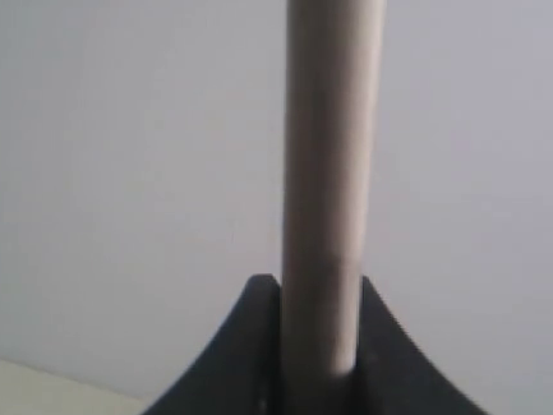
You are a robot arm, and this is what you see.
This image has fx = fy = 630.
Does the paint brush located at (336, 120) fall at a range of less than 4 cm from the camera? no
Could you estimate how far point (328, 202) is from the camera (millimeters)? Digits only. 78
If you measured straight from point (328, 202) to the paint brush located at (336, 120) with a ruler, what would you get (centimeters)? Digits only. 1.0
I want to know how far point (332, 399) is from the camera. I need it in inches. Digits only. 3.5
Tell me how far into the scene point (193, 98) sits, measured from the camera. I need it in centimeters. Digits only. 50.3
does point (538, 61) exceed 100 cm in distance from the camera no
